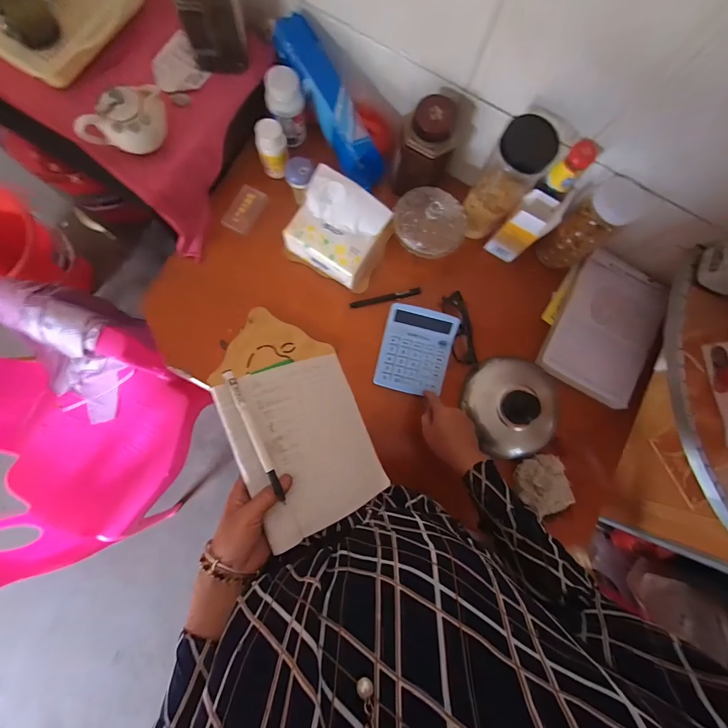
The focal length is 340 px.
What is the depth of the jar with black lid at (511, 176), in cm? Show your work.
Endpoints: (542, 116), (473, 239)
True size ≈ 23.1 cm
Size in the image = √((542 - 473)² + (239 - 116)²) = 141 px
Depth = focal length · true size / size in the image = 340 · 23.1 / 141 = 55.7 cm
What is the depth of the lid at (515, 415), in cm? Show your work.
Endpoints: (508, 357), (508, 460)
True size ≈ 18.2 cm
Size in the image = 460 - 357 = 103 px
Depth = focal length · true size / size in the image = 340 · 18.2 / 103 = 60.1 cm
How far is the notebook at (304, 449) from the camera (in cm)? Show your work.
Endpoints: (269, 367), (332, 525)
True size ≈ 20.9 cm
Size in the image = √((332 - 269)² + (525 - 367)²) = 170 px
Depth = focal length · true size / size in the image = 340 · 20.9 / 170 = 41.8 cm
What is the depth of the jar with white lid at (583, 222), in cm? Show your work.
Endpoints: (542, 264), (635, 185)
True size ≈ 21.0 cm
Size in the image = √((635 - 542)² + (264 - 185)²) = 122 px
Depth = focal length · true size / size in the image = 340 · 21.0 / 122 = 58.5 cm
